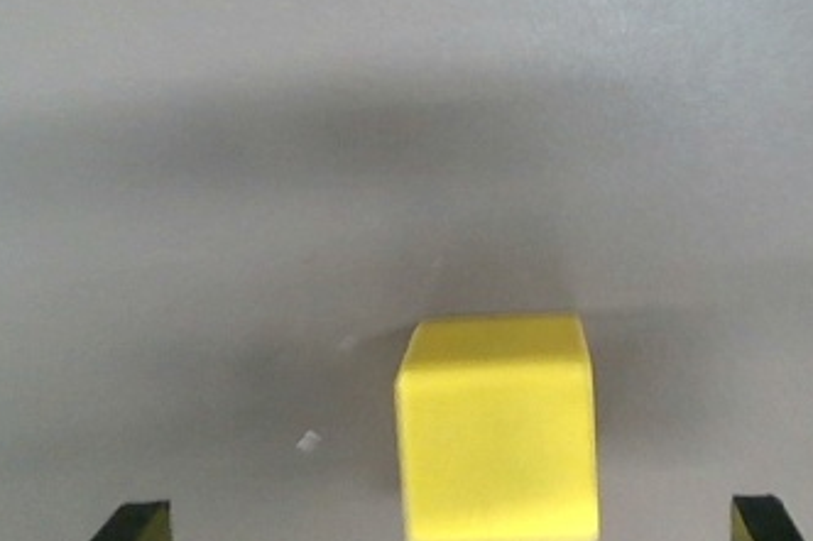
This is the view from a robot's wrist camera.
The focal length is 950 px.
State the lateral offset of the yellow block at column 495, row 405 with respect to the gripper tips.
Right: 0.3 inches
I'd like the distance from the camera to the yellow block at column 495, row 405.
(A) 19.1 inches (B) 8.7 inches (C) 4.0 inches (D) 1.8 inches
B
